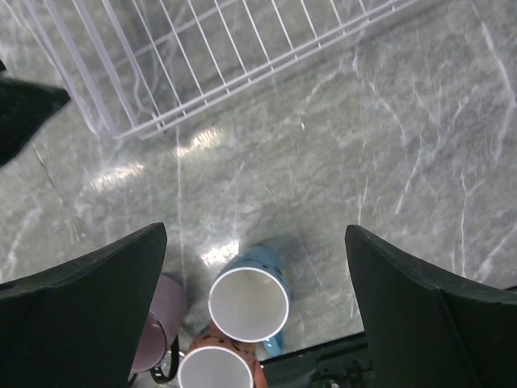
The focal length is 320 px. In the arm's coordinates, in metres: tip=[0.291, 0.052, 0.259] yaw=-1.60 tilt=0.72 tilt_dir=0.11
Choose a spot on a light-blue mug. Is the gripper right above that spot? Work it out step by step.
Light-blue mug: pixel (249, 305)
Spot straight below the gripper: (286, 174)
Gap right in the image ≈ -0.038 m
Gap up in the image ≈ -0.143 m
Image right, in the arm's axes = (cos(yaw), sin(yaw)) = (cos(-1.60), sin(-1.60)) = (-0.029, -1.000)
Image up, in the arm's axes = (-sin(yaw), cos(yaw)) = (1.000, -0.029)
Move = gap right · image right + gap up · image up = -0.038 · (-0.029, -1.000) + (-0.143) · (1.000, -0.029) = (-0.142, 0.042) m
Goal = tip + move = (0.291, 0.052) + (-0.142, 0.042) = (0.149, 0.094) m
Distance to move = √((-0.142)² + 0.042²) = 0.148 m
Lined up (within 0.02 m)? 0.148 ≥ 0.02, so no
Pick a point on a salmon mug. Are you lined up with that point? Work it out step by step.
Salmon mug: pixel (214, 368)
Spot straight below the gripper: (286, 174)
Gap right in the image ≈ -0.077 m
Gap up in the image ≈ -0.218 m
Image right, in the arm's axes = (cos(yaw), sin(yaw)) = (cos(-1.60), sin(-1.60)) = (-0.029, -1.000)
Image up, in the arm's axes = (-sin(yaw), cos(yaw)) = (1.000, -0.029)
Move = gap right · image right + gap up · image up = -0.077 · (-0.029, -1.000) + (-0.218) · (1.000, -0.029) = (-0.216, 0.083) m
Goal = tip + move = (0.291, 0.052) + (-0.216, 0.083) = (0.075, 0.135) m
Distance to move = √((-0.216)² + 0.083²) = 0.231 m
Lined up (within 0.02 m)? 0.231 ≥ 0.02, so no
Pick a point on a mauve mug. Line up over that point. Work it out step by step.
Mauve mug: pixel (161, 322)
Spot straight below the gripper: (286, 174)
Gap right in the image ≈ -0.131 m
Gap up in the image ≈ -0.158 m
Image right, in the arm's axes = (cos(yaw), sin(yaw)) = (cos(-1.60), sin(-1.60)) = (-0.029, -1.000)
Image up, in the arm's axes = (-sin(yaw), cos(yaw)) = (1.000, -0.029)
Move = gap right · image right + gap up · image up = -0.131 · (-0.029, -1.000) + (-0.158) · (1.000, -0.029) = (-0.154, 0.136) m
Goal = tip + move = (0.291, 0.052) + (-0.154, 0.136) = (0.137, 0.188) m
Distance to move = √((-0.154)² + 0.136²) = 0.205 m
Lined up before the move (within 0.02 m)? 0.205 ≥ 0.02, so no
